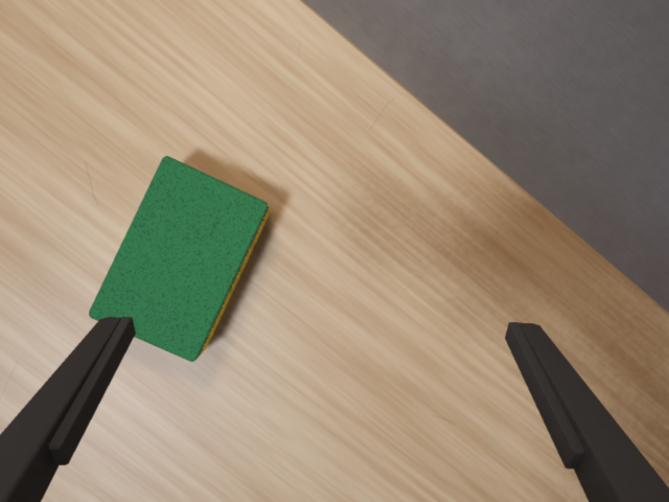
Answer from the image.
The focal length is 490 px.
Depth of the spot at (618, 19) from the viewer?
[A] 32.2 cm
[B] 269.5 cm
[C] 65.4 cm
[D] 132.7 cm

D

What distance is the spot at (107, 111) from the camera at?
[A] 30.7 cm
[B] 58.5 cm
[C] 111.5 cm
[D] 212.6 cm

A

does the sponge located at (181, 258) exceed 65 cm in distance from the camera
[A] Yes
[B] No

B

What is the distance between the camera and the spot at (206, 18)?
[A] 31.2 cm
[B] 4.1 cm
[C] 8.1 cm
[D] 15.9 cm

A

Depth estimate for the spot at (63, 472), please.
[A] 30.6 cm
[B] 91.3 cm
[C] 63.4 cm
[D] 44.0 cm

A

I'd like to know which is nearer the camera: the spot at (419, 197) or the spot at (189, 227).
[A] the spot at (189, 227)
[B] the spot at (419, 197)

A

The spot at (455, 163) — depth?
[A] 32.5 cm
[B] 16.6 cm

A

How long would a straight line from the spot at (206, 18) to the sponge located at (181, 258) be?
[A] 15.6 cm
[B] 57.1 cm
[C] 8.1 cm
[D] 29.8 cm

A

